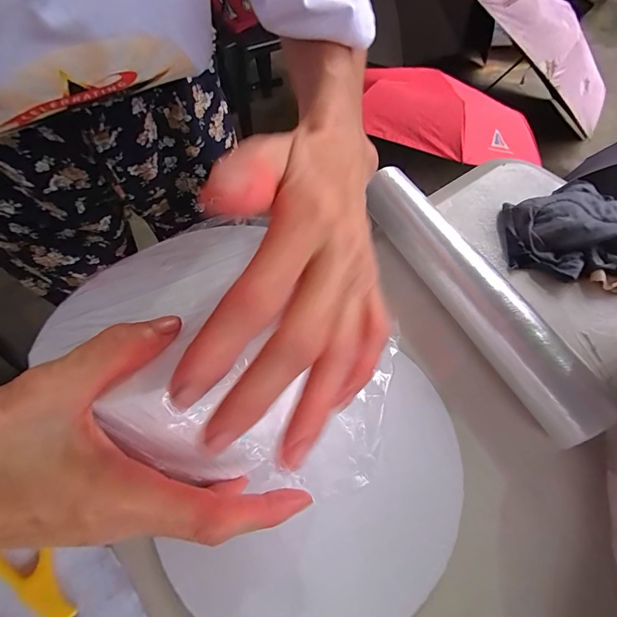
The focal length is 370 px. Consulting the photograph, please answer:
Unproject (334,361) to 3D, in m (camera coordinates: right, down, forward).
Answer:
(0.010, 0.019, 0.136)

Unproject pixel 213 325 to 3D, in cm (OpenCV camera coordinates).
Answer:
(-3.0, 0.5, 12.2)

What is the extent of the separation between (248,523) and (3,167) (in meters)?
0.38

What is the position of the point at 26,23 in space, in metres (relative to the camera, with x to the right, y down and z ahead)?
(-0.123, -0.125, 0.166)

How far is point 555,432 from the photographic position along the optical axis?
0.23 meters

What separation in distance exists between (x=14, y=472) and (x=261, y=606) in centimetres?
14.5

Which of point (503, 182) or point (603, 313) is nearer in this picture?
point (603, 313)

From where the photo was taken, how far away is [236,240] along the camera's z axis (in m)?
0.24

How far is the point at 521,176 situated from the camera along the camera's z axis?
37.7 centimetres

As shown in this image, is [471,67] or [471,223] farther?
[471,67]

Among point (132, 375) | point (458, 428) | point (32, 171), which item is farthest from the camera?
point (32, 171)

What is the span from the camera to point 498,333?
25.1 centimetres

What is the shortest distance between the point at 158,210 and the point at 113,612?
424 mm

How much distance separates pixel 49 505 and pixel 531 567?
243 mm

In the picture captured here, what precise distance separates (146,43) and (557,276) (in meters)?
0.34

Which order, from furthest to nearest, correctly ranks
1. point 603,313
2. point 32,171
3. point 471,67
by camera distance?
point 471,67
point 32,171
point 603,313

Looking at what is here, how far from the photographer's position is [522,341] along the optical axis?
0.24 m

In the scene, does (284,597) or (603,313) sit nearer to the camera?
(284,597)

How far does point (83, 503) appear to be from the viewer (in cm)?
13.6

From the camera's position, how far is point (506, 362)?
24.7cm

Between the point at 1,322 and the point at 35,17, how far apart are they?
1.20 m

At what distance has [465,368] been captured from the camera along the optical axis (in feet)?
0.87

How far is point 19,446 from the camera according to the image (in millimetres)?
138
